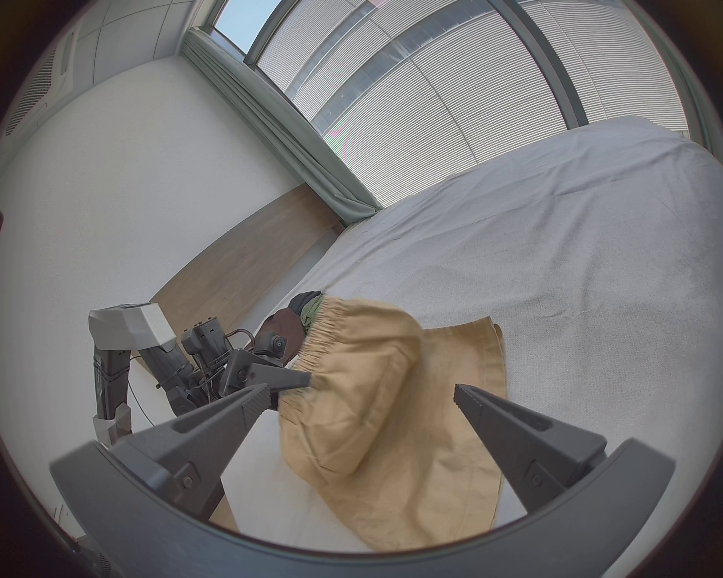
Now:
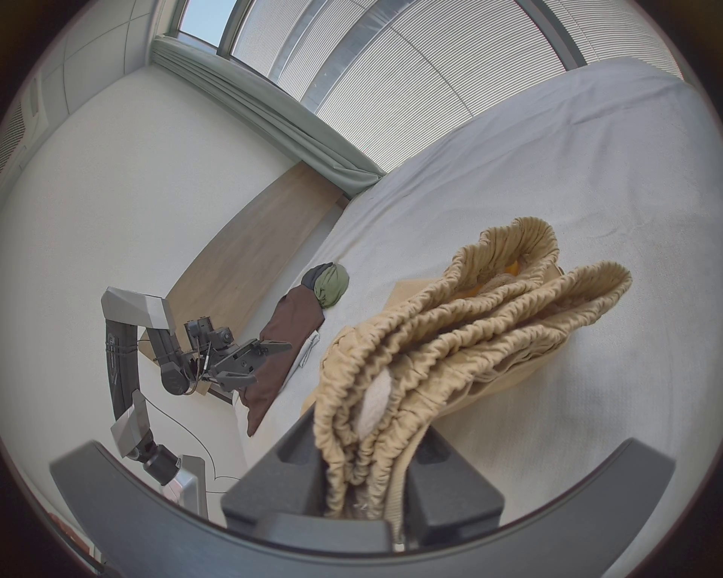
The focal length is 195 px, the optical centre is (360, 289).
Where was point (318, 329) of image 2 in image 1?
[299, 353]
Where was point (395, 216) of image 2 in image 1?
[383, 258]
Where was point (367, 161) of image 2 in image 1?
[366, 193]
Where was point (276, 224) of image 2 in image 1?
[271, 241]
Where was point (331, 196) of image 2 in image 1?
[329, 221]
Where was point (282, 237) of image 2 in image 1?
[276, 255]
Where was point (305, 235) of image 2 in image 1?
[298, 256]
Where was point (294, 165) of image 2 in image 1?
[298, 186]
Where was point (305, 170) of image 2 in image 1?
[307, 193]
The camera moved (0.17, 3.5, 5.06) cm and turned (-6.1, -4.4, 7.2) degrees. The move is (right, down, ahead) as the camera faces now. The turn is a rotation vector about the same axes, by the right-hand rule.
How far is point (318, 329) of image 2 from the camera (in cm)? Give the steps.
Same point in image 1: (299, 353)
Lens distortion: small
Without the rotation = (299, 353) rotated by (6.1, 4.4, -7.2) degrees = (323, 336)
Parallax in y = 336 − 329 = 7 px, too small to triangulate
Depth ≈ 45.9 cm
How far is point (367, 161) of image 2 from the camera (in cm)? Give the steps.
Same point in image 1: (366, 193)
Lens distortion: too large to triangulate
Depth ≈ 107.5 cm
